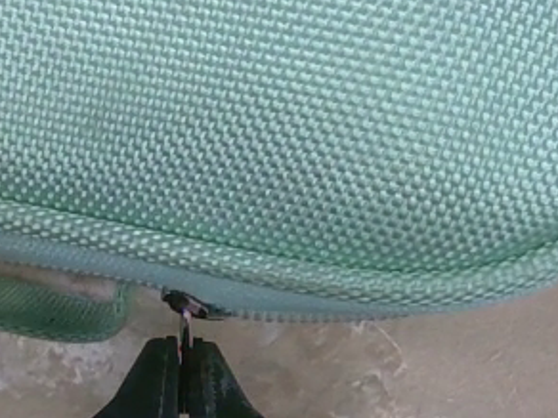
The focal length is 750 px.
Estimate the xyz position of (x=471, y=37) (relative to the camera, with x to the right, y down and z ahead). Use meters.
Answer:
(0.024, -0.022, 0.102)

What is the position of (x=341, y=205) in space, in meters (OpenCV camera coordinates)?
(0.008, 0.000, 0.099)

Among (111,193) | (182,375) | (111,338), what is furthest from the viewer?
(111,338)

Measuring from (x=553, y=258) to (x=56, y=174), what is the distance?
66 mm

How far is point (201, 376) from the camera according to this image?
117 mm

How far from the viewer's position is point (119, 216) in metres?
0.097

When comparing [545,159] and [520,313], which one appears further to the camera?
[520,313]

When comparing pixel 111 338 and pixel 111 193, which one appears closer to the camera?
pixel 111 193

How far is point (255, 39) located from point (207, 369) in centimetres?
5.3

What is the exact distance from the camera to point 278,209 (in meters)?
0.099

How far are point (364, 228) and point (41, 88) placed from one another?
0.046m

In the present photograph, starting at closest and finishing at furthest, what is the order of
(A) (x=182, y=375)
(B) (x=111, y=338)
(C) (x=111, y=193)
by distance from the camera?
(C) (x=111, y=193)
(A) (x=182, y=375)
(B) (x=111, y=338)

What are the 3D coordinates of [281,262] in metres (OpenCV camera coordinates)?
(0.000, 0.007, 0.099)

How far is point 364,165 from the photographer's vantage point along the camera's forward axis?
0.326 ft

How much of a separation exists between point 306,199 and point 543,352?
125 millimetres

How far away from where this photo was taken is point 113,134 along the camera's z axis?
98 mm

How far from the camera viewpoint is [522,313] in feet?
0.653

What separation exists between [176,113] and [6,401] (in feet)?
0.429

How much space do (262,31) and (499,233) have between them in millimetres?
40

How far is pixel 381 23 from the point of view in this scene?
4.02 inches

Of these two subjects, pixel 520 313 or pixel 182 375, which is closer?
pixel 182 375

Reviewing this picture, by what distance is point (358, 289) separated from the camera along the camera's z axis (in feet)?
0.329

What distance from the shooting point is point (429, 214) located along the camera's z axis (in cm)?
10.0
